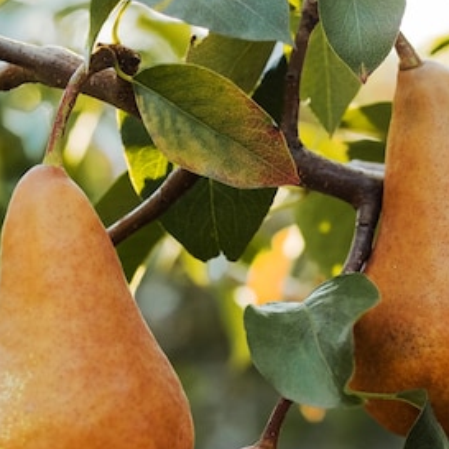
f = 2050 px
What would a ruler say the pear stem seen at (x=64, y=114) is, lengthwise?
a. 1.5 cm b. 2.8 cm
b
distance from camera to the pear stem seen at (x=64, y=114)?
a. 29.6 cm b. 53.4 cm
b
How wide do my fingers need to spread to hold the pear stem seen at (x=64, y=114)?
0.4 cm
